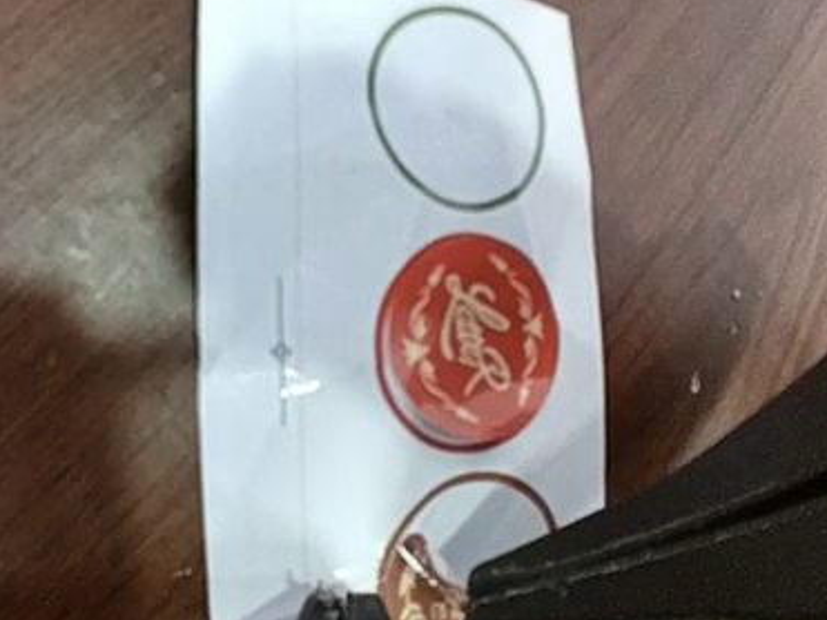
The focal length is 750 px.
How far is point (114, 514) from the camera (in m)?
0.089
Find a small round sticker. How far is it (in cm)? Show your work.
Pixel: (466, 326)
Opposite edges: (468, 235), (468, 451)
Span in the image = 451 − 235 = 216 px
True span ≈ 3.3 cm
Distance from the camera = focal length × true span / span in the image = 750 × 3.3 / 216 = 11.5 cm
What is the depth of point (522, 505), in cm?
11.0
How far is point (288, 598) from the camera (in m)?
0.095
